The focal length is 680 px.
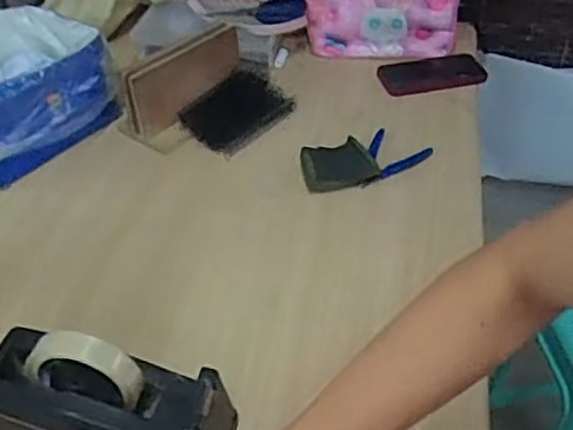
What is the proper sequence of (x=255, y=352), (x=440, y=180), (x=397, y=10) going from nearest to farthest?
(x=255, y=352) < (x=440, y=180) < (x=397, y=10)

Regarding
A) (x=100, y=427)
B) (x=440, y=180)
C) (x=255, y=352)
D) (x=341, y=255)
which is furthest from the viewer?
(x=440, y=180)

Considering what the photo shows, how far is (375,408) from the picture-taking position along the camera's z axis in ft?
1.431

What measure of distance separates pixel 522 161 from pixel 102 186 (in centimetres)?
93.0

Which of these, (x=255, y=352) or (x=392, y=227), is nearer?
(x=255, y=352)

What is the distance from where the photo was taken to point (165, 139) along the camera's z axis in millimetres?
1025

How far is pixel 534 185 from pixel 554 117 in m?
0.157

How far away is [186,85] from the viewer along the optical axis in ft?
3.365

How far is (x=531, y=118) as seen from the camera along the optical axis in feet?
4.618

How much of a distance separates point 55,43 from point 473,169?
2.137 ft

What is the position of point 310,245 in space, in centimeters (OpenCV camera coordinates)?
(3.0, 3.6, 83.5)

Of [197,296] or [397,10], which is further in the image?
[397,10]

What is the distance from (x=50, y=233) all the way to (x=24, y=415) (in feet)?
1.005

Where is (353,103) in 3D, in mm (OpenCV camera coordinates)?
(108, -180, 1079)

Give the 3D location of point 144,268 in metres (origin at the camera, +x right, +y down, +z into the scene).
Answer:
(-0.161, 0.059, 0.795)

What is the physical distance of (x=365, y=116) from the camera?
1.051 meters

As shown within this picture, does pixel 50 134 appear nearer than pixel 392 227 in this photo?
No

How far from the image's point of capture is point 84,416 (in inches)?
22.79

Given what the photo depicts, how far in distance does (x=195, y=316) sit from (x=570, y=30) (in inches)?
41.21

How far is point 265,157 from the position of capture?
0.996m

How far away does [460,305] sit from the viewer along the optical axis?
436 millimetres

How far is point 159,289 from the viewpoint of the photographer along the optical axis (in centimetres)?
77.8

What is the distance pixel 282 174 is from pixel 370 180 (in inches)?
4.80
